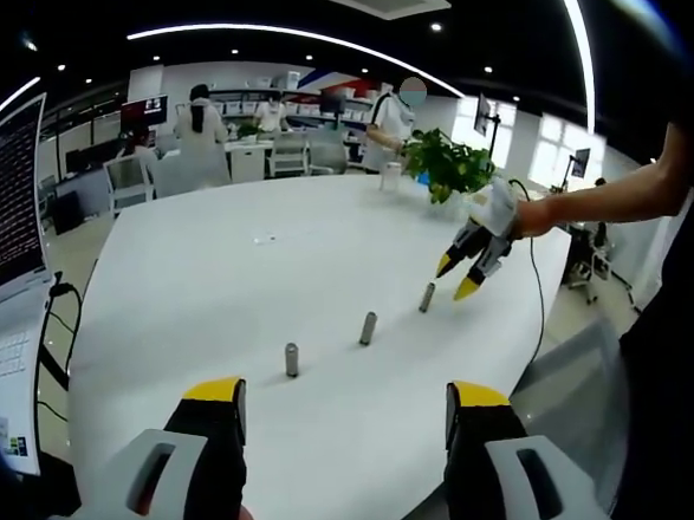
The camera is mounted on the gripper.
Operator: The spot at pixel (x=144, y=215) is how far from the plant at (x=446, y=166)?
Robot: That's roughly 109.0 cm.
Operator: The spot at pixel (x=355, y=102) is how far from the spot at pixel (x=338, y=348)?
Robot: That's roughly 618.1 cm.
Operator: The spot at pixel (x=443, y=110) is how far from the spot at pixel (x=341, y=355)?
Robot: That's roughly 671.9 cm.
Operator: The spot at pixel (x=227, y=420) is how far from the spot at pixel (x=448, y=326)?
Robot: That's roughly 40.1 cm.
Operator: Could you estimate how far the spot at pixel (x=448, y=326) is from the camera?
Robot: Approximately 40.1 cm.
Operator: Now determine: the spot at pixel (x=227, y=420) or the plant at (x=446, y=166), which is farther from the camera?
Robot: It would be the plant at (x=446, y=166).
